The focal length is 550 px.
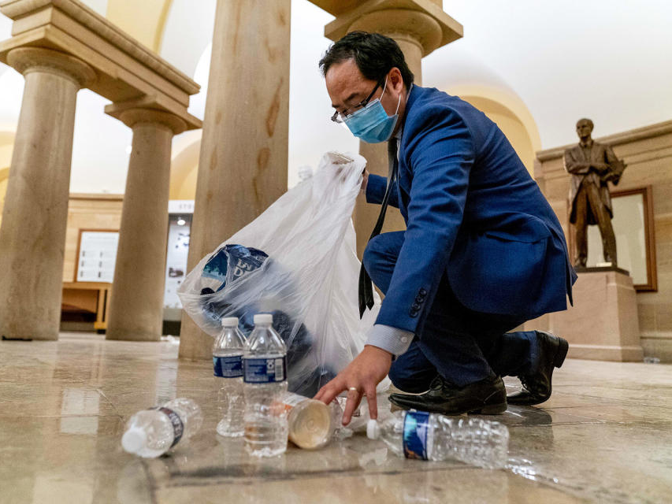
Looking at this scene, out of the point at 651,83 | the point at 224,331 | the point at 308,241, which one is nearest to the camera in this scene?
the point at 224,331

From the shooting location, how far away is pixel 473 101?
443 inches

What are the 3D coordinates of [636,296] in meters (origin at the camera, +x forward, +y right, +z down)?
(8.01, 4.32, 0.64)

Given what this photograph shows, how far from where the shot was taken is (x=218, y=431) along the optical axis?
1324 millimetres

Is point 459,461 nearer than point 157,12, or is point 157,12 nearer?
point 459,461

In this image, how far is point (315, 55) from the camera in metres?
12.2

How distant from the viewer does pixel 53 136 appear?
5.68 meters

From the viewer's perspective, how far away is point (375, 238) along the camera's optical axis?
6.14 ft

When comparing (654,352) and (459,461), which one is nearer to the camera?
(459,461)

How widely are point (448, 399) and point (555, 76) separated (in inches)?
346

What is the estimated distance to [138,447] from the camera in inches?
40.7

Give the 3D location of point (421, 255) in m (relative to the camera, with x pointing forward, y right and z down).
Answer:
(1.29, 0.20, 0.01)

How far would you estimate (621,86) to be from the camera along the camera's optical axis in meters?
8.48

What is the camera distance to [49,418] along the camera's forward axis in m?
1.40

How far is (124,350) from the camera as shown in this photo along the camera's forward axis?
15.2ft

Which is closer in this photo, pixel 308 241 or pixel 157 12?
pixel 308 241

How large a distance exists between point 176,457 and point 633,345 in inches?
292

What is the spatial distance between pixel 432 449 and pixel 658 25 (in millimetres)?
9065

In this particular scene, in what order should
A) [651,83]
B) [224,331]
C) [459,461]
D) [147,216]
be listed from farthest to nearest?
[651,83], [147,216], [224,331], [459,461]

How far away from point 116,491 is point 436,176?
0.98 metres

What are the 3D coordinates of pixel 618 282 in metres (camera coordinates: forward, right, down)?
(7.15, 3.63, 0.39)

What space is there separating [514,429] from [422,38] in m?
3.89

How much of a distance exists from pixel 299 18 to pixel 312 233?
35.6 feet
